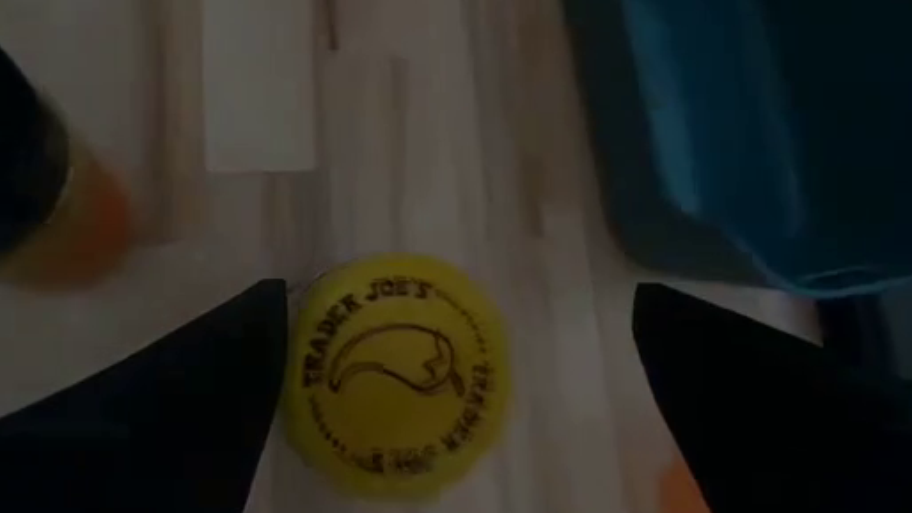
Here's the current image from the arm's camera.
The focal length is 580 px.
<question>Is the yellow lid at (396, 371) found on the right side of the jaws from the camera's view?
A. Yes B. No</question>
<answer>B. No</answer>
